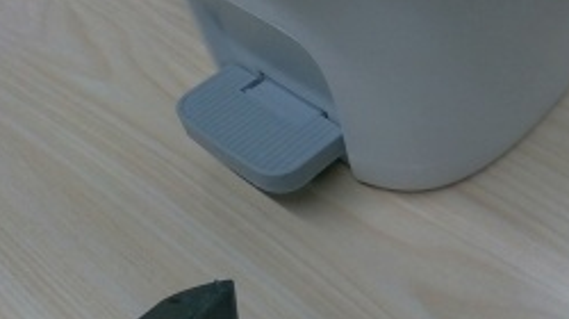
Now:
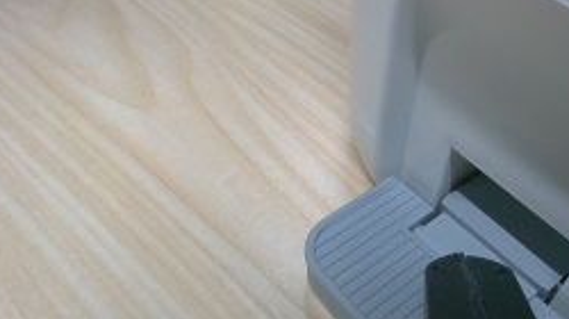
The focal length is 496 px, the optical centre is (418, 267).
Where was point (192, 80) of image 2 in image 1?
[132, 54]
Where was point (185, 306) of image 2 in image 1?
[147, 182]
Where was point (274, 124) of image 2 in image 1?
[185, 72]
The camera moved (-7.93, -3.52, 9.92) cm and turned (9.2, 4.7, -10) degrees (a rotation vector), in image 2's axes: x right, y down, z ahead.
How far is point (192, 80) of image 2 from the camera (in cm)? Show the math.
Match in image 1: (132, 54)
Lens distortion: small
With the camera's turn undone = (132, 54) rotated by (-9.2, -4.7, 10) degrees = (130, 87)
Shift in x = 130 - 192 = -62 px
Pixels from centre = 130 - 418 = -288 px
Depth = (focal length * move right - pixels from centre * move ahead) / shift = (496 * (-7.93) - (-288) * 9.92) / (-62) = (-3933.28 - (-2856.96)) / (-62) = -1076.32 / (-62) = 17.4 cm
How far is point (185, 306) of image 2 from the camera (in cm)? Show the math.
Match in image 1: (147, 182)
Lens distortion: small
With the camera's turn undone = (147, 182) rotated by (-9.2, -4.7, 10) degrees = (111, 210)
Shift in y = 210 - 306 = -96 px
Pixels from centre = 210 - 267 = -57 px
Depth = (focal length * move down - pixels from centre * move ahead) / shift = (496 * (-3.52) - (-57) * 9.92) / (-96) = (-1745.92 - (-565.44)) / (-96) = -1180.48 / (-96) = 12.3 cm
